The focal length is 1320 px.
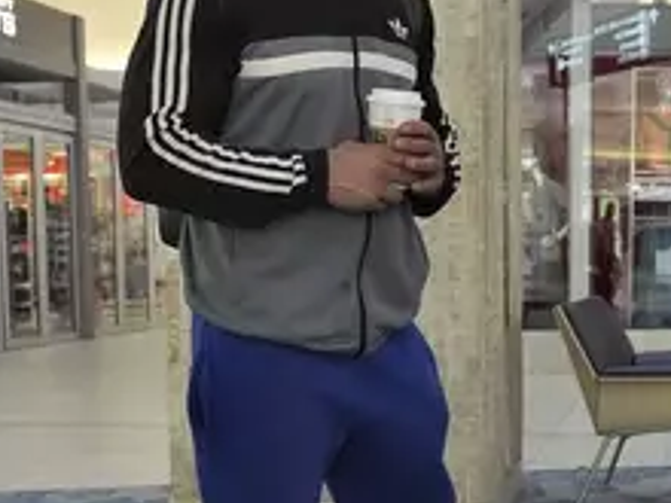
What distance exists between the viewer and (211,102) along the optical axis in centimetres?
197

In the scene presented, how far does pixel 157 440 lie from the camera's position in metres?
6.47

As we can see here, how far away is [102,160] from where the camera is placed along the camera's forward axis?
14998 mm

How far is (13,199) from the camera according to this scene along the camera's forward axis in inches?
513

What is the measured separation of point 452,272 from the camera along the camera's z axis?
3.96m

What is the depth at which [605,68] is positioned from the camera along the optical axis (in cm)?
978

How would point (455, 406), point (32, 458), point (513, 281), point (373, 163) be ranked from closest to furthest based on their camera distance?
1. point (373, 163)
2. point (455, 406)
3. point (513, 281)
4. point (32, 458)

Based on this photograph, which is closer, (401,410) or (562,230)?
(401,410)

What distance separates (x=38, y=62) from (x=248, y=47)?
1158 centimetres

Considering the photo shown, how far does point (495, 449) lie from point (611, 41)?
6.21m

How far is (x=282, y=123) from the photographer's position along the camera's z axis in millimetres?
2036

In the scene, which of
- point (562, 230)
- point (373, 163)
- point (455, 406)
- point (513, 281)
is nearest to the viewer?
point (373, 163)

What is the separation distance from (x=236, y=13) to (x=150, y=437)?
4832 mm

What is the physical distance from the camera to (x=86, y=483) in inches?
208

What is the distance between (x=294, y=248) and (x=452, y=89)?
81.7 inches

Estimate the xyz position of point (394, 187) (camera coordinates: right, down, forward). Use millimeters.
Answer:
(85, -89, 1862)

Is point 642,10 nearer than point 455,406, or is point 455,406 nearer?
point 455,406

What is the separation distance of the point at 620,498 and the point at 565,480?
46 centimetres

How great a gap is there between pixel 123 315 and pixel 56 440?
8.81 meters

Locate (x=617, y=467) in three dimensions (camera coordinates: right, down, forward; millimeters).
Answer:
(1154, 885, 5282)

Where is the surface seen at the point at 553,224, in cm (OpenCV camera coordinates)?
(162, -20, 975)

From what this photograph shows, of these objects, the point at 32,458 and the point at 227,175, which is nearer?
the point at 227,175

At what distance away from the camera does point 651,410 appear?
4.22 meters
